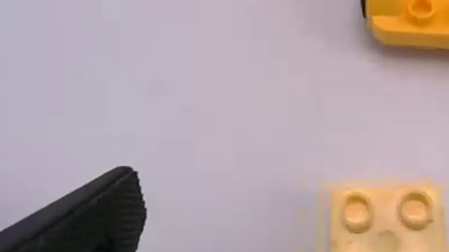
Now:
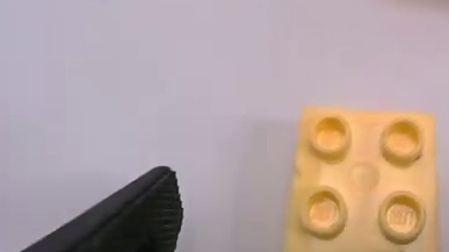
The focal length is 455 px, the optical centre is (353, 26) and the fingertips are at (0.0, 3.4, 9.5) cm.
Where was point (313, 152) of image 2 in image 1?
[344, 226]
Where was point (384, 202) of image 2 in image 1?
out of view
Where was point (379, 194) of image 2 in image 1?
out of view
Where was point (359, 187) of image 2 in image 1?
out of view
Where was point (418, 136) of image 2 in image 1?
[427, 204]
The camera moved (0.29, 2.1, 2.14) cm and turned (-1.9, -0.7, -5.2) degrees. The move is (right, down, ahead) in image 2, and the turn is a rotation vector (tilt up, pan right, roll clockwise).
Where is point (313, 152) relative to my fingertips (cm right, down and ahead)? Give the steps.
Same point in image 1: (344, 226)
Lens distortion: small
With the camera's turn undone = (344, 226) rotated by (1.9, 0.7, 5.2) degrees = (332, 207)
Disparity in y = 207 − 152 = 55 px
Pixels from centre = 207 − 26 = 181 px
Depth = (focal length × move down − pixels from centre × move ahead) / disparity = (455 × 2.1 − 181 × 2.14) / 55 = (955.5 − 387.34) / 55 = 568.16 / 55 = 10.3 cm
Right of the camera = (x − centre x) × depth / focal length = (313 − 353) × 10.3 / 455 = -0.9 cm
Down from the camera = (y − centre y) × depth / focal length = (152 − 26) × 10.3 / 455 = 2.9 cm
From the fingertips = (right, down, depth) − fingertips = (-0.9, 2.9, 10.3) − (0.0, 3.4, 9.5) = (-0.9, -0.5, 0.8) cm
Between the fingers? maybe
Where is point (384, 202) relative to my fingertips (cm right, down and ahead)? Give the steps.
Same point in image 1: out of view, so can't triangulate
Depth ≈ 9.3 cm
Right of the camera = (x − centre x) × depth / focal length = (384 − 353) × 9.3 / 455 = 0.6 cm
Down from the camera = (y − centre y) × depth / focal length = (202 − 26) × 9.3 / 455 = 3.6 cm
From the fingertips = (right, down, depth) − fingertips = (0.6, 3.6, 9.3) − (0.0, 3.4, 9.5) = (0.6, 0.2, -0.2) cm
Between the fingers? yes
